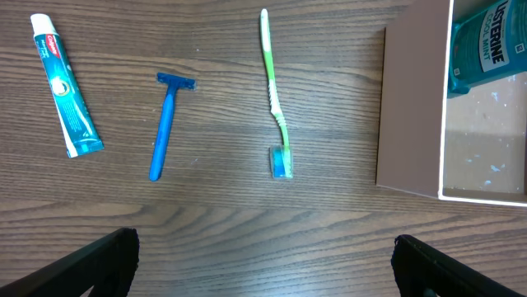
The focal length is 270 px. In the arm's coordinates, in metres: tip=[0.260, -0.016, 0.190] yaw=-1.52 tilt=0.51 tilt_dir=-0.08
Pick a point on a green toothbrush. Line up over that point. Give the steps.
Green toothbrush: at (281, 151)
Spot straight below the gripper: (249, 188)
Gap right in the picture ≈ 0.033 m
Gap up in the picture ≈ 0.040 m
Picture right, in the arm's axes = (cos(yaw), sin(yaw)) = (cos(-1.52), sin(-1.52)) = (0.051, -0.999)
Picture up, in the arm's axes = (-sin(yaw), cos(yaw)) = (0.999, 0.051)
Move = gap right * picture right + gap up * picture up = 0.033 * (0.051, -0.999) + 0.040 * (0.999, 0.051) = (0.042, -0.031) m
New position = tip + move = (0.260, -0.016) + (0.042, -0.031) = (0.302, -0.047) m
Distance to move = sqrt(0.042^2 + (-0.031)^2) = 0.052 m
Already lined up (within 0.02 m)? 0.052 >= 0.02, so no
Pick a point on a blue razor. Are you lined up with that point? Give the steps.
Blue razor: at (176, 82)
Spot straight below the gripper: (249, 188)
Gap right in the picture ≈ -0.079 m
Gap up in the picture ≈ 0.110 m
Picture right, in the arm's axes = (cos(yaw), sin(yaw)) = (cos(-1.52), sin(-1.52)) = (0.051, -0.999)
Picture up, in the arm's axes = (-sin(yaw), cos(yaw)) = (0.999, 0.051)
Move = gap right * picture right + gap up * picture up = -0.079 * (0.051, -0.999) + 0.110 * (0.999, 0.051) = (0.106, 0.085) m
New position = tip + move = (0.260, -0.016) + (0.106, 0.085) = (0.366, 0.069) m
Distance to move = sqrt(0.106^2 + 0.085^2) = 0.136 m
Lined up (within 0.02 m)? 0.136 >= 0.02, so no
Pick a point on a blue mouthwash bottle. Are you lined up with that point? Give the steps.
Blue mouthwash bottle: at (489, 35)
Spot straight below the gripper: (249, 188)
Gap right in the picture ≈ 0.203 m
Gap up in the picture ≈ 0.141 m
Picture right, in the arm's axes = (cos(yaw), sin(yaw)) = (cos(-1.52), sin(-1.52)) = (0.051, -0.999)
Picture up, in the arm's axes = (-sin(yaw), cos(yaw)) = (0.999, 0.051)
Move = gap right * picture right + gap up * picture up = 0.203 * (0.051, -0.999) + 0.141 * (0.999, 0.051) = (0.151, -0.196) m
New position = tip + move = (0.260, -0.016) + (0.151, -0.196) = (0.411, -0.212) m
Distance to move = sqrt(0.151^2 + (-0.196)^2) = 0.247 m
Lined up (within 0.02 m)? 0.247 >= 0.02, so no
